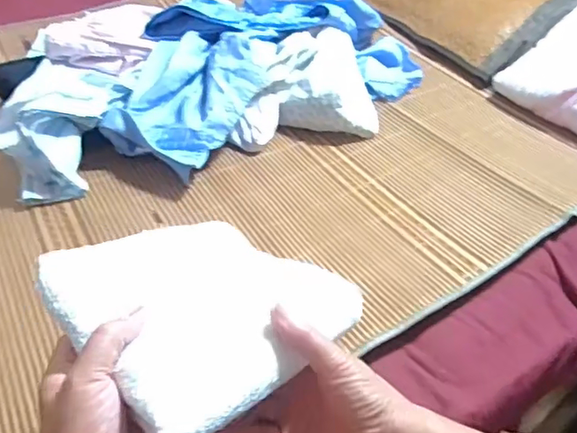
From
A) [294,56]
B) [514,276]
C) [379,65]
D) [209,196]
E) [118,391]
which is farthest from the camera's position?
[379,65]

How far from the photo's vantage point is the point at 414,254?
629mm

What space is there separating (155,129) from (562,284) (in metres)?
0.573

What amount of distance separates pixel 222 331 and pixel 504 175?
49.6cm

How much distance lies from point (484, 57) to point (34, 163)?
28.72 inches

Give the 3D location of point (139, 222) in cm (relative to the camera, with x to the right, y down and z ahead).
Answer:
(-18.1, 0.6, 71.0)

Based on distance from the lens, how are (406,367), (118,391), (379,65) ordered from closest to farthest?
1. (118,391)
2. (406,367)
3. (379,65)

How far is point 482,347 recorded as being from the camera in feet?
1.782

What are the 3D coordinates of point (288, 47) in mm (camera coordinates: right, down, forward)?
(4, -267, 851)

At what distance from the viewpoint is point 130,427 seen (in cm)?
35.4

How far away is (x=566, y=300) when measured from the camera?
560 mm

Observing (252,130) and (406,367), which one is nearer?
(406,367)

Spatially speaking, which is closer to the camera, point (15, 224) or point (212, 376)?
point (212, 376)

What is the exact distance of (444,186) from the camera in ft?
2.369

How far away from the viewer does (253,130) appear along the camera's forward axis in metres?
0.807

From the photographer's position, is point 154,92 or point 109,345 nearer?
point 109,345

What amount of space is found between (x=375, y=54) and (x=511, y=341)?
0.617 m

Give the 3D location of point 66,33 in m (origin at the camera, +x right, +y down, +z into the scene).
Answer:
(-0.348, -0.295, 0.916)

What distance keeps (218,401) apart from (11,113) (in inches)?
21.89

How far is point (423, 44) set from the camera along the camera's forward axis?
100.6cm

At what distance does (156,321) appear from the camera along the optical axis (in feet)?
1.273

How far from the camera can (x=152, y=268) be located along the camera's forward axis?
0.424m

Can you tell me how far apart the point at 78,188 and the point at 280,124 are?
0.300m
